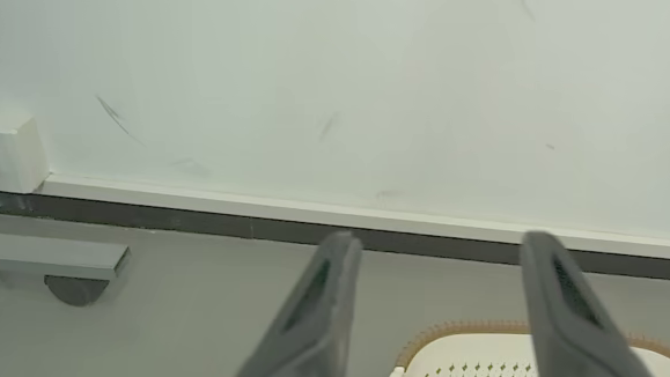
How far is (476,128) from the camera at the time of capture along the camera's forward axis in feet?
2.261

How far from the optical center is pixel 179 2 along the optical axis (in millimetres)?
660

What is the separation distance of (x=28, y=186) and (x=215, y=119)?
26.3 centimetres

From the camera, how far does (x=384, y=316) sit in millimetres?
717

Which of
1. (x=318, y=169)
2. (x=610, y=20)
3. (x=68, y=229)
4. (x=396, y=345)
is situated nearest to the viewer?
(x=610, y=20)

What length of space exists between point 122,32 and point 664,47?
618mm

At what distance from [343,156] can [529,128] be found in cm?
24.0

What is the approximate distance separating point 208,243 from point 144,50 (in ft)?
0.902

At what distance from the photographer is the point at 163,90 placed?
28.67 inches

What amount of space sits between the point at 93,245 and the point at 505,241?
518 millimetres

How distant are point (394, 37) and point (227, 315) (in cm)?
39.2

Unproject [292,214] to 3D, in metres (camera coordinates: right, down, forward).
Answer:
(-0.055, 0.036, 0.795)

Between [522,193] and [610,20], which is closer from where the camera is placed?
[610,20]

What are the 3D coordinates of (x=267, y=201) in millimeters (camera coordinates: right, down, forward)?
(-88, 18, 797)

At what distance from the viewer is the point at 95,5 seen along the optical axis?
67.7cm

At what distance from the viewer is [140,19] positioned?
2.223ft

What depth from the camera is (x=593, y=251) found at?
0.761 meters

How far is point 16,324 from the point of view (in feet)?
2.340

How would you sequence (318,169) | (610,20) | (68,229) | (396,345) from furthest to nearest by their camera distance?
(68,229)
(318,169)
(396,345)
(610,20)

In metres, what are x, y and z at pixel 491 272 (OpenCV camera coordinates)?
(0.224, 0.120, 0.784)

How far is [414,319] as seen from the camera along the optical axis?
713mm

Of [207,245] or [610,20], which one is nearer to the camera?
[610,20]
